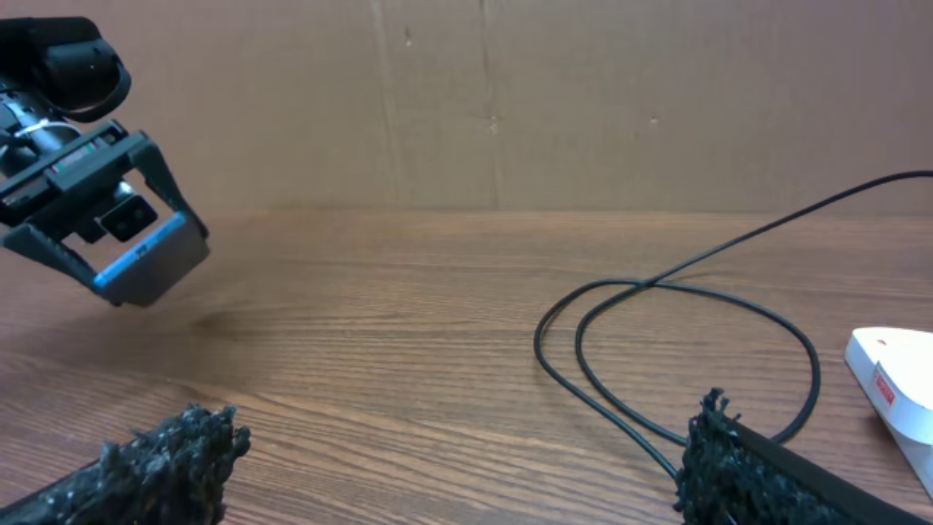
Query: To grab the long white power strip, do I steer left or right?
Result: Should be right.
Query: From the fingertips, how far forward (along the gripper axis) is the long white power strip?
Result: Roughly 150mm.
